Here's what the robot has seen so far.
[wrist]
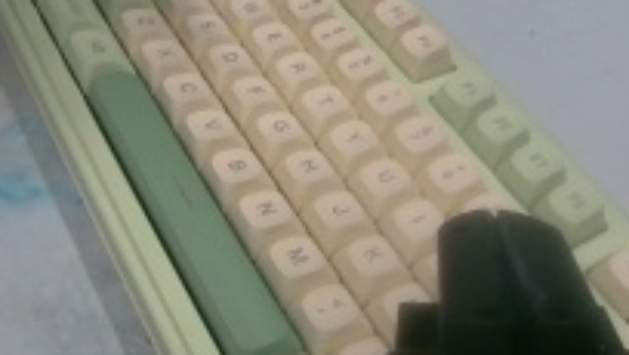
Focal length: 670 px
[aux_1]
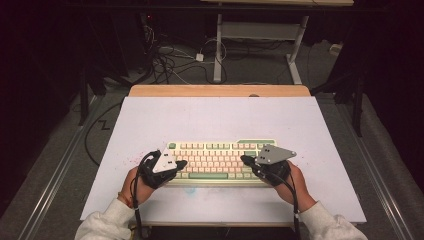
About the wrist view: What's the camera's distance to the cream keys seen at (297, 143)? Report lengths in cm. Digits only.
21.9

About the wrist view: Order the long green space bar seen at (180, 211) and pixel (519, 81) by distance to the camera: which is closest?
long green space bar seen at (180, 211)

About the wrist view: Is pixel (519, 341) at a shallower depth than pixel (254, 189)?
yes

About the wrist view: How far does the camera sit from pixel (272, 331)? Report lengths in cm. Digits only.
17.3

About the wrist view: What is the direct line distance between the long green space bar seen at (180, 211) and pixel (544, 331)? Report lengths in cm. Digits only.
13.9

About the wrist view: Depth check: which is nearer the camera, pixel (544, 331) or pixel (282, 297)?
pixel (544, 331)

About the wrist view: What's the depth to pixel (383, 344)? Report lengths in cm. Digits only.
17.1

